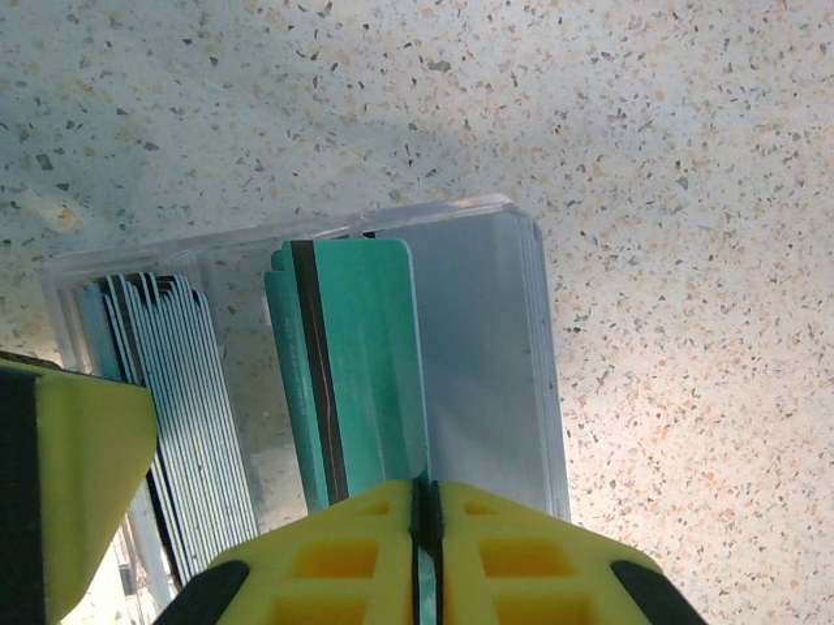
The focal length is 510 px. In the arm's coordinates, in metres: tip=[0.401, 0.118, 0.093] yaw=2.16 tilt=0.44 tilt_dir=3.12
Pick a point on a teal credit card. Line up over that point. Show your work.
Teal credit card: pixel (340, 296)
Going straight down, the gripper lands at: (361, 396)
Offset right in the picture ≈ -0.014 m
Offset up in the picture ≈ 0.039 m
Picture right, in the arm's axes = (cos(yaw), sin(yaw)) = (cos(2.16), sin(2.16)) = (-0.556, 0.831)
Picture up, in the arm's axes = (-sin(yaw), cos(yaw)) = (-0.831, -0.556)
Move = offset right × picture right + offset up × picture up = -0.014 × (-0.556, 0.831) + 0.039 × (-0.831, -0.556) = (-0.025, -0.033) m
Goal = tip + move = (0.401, 0.118) + (-0.025, -0.033) = (0.376, 0.085) m
Distance to move = √((-0.025)² + (-0.033)²) = 0.041 m
Already lined up (within 0.02 m)? 0.041 ≥ 0.02, so no
